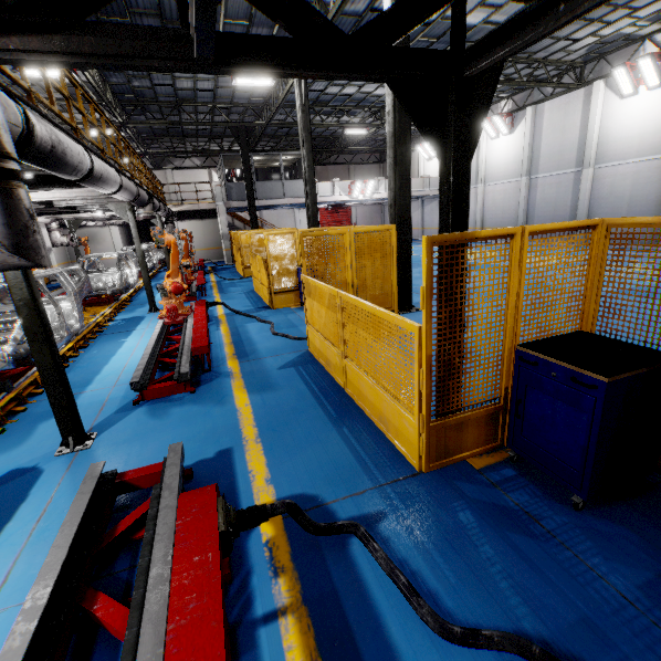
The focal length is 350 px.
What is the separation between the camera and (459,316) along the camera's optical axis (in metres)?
3.27

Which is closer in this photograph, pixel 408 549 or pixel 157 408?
pixel 408 549

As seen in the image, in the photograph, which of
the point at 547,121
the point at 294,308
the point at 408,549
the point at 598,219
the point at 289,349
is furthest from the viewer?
the point at 547,121

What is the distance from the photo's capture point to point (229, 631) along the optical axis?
2.17m

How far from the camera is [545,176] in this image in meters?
21.1

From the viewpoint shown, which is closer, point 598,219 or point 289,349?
point 598,219

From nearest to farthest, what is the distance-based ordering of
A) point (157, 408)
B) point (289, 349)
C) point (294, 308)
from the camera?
point (157, 408), point (289, 349), point (294, 308)

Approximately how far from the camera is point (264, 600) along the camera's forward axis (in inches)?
94.3

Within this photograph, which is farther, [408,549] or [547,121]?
[547,121]

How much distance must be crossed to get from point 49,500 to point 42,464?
792mm

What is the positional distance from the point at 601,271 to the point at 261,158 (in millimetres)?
26615

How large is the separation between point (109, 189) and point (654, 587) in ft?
27.7

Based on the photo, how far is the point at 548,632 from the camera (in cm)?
209

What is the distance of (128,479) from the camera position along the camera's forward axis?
11.1 feet

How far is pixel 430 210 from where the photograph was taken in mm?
32474

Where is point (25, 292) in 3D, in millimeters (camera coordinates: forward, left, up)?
(3782, 3242, 406)

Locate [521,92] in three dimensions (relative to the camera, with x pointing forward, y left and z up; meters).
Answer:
(21.69, -11.68, 14.57)

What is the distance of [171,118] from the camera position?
22102 millimetres

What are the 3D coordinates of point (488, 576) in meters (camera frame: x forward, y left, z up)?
(2.43, -1.09, -1.70)

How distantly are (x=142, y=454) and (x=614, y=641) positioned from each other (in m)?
4.37

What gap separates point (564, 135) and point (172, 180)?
30859mm

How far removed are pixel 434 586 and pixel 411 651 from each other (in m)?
0.44

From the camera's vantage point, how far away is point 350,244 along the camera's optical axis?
6814 millimetres
